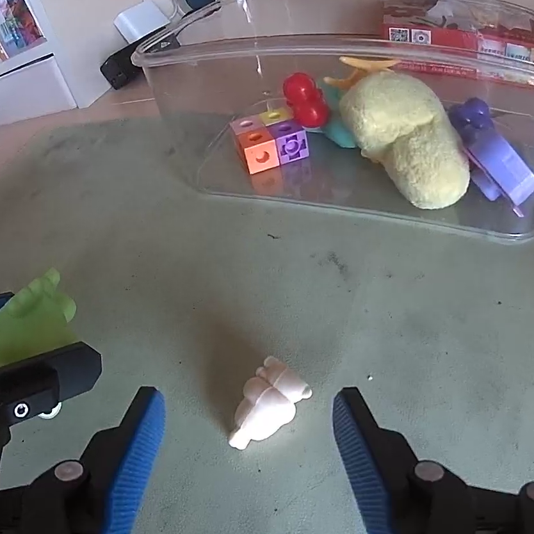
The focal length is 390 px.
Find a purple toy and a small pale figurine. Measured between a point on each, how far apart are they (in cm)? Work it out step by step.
Purple toy: at (502, 172), depth ≈ 14.6 cm
Small pale figurine: at (275, 388), depth ≈ 13.5 cm
Difference across the image ≈ 13.8 cm
Depth difference = 14.6 − 13.5 = 1.1 cm
Straight-line distance = √(difference across the image² + depth difference²) = √(13.8² + 1.1²) = 13.8 cm
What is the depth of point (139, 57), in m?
0.17
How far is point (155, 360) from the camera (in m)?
0.17
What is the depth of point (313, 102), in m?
0.21
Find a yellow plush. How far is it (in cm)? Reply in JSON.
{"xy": [399, 123], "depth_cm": 16.8}
